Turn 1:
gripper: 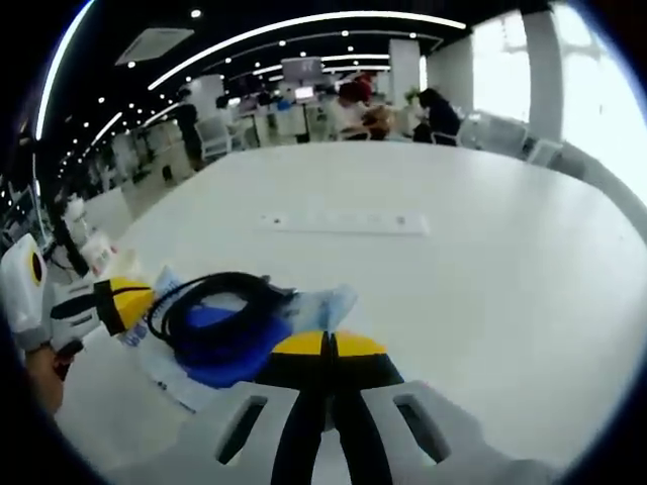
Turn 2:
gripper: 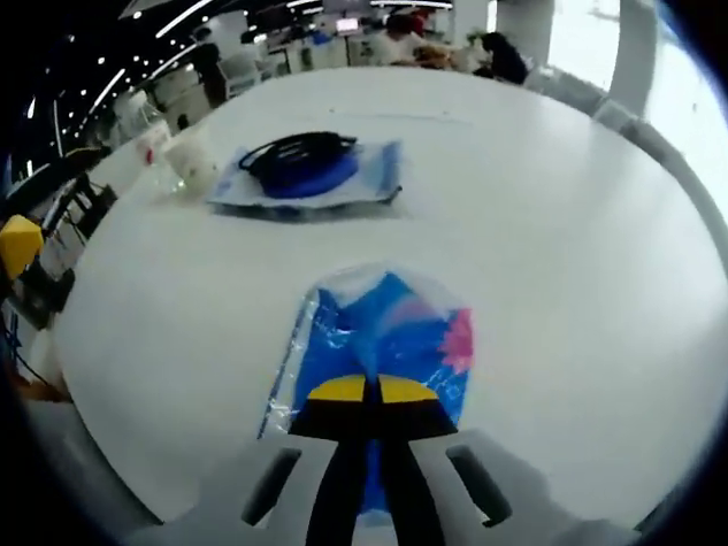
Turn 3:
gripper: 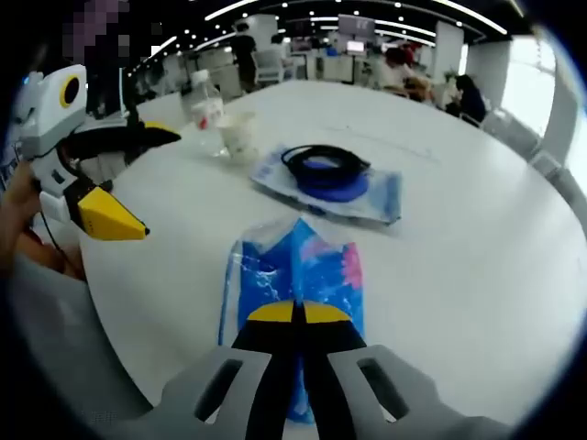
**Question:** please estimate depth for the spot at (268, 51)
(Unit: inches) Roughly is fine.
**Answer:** 76 in.

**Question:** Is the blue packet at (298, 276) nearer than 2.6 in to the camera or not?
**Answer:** No.

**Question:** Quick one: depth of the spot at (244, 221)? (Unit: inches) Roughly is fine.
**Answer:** 9 in.

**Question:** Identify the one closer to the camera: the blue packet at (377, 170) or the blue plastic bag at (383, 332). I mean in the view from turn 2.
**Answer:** The blue plastic bag.

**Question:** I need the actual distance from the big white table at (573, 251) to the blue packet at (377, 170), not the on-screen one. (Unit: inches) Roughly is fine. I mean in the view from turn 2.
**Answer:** 8 in.

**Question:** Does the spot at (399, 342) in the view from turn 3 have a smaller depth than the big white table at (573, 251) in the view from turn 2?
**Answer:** Yes.

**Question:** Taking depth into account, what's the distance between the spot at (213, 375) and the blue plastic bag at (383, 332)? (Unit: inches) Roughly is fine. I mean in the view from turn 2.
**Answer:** 5 in.

